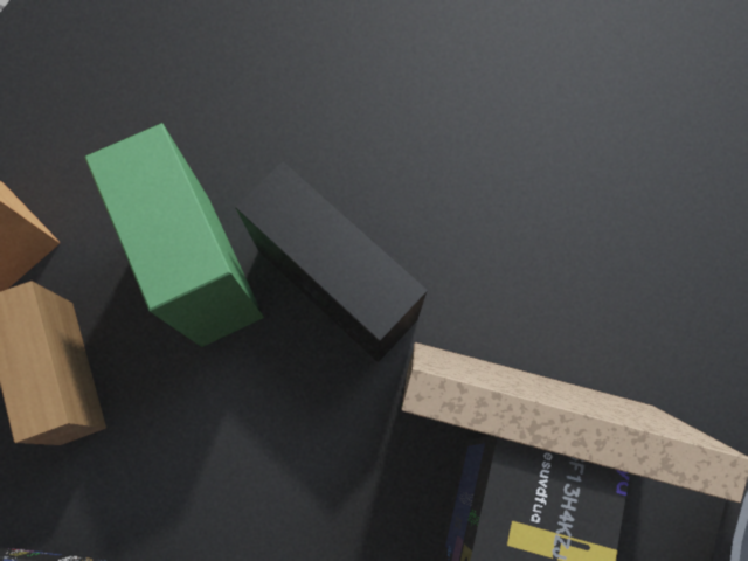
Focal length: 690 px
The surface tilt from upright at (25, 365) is 90°.
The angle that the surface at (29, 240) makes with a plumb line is 0°.
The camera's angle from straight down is 15°.
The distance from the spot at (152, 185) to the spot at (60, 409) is 4.6 in.
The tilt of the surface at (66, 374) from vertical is 0°.
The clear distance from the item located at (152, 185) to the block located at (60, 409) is 2.2 in.
